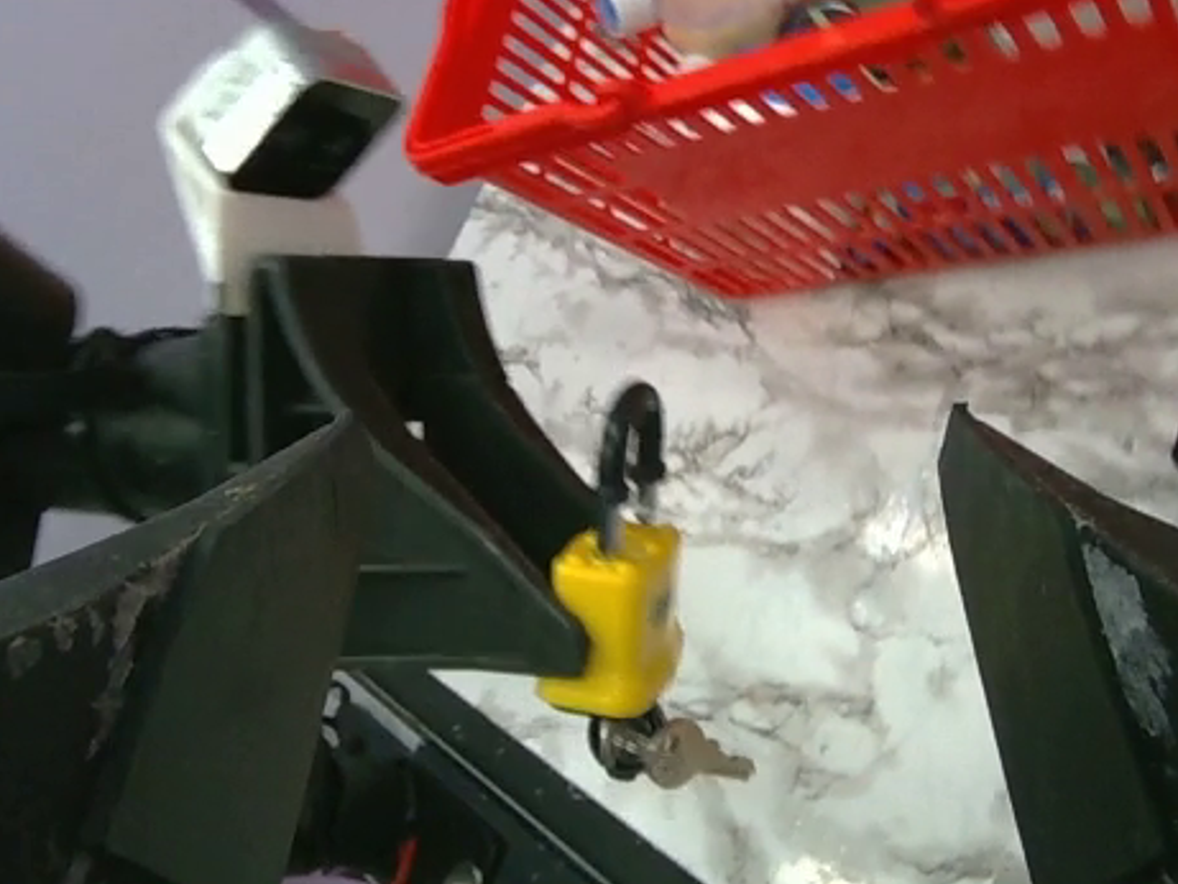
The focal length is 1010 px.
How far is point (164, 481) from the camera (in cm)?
27.3
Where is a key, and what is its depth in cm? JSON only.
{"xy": [683, 754], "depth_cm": 26.5}
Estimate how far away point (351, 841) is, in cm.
59.4
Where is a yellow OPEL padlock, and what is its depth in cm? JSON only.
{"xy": [617, 565], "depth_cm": 23.5}
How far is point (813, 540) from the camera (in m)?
0.549
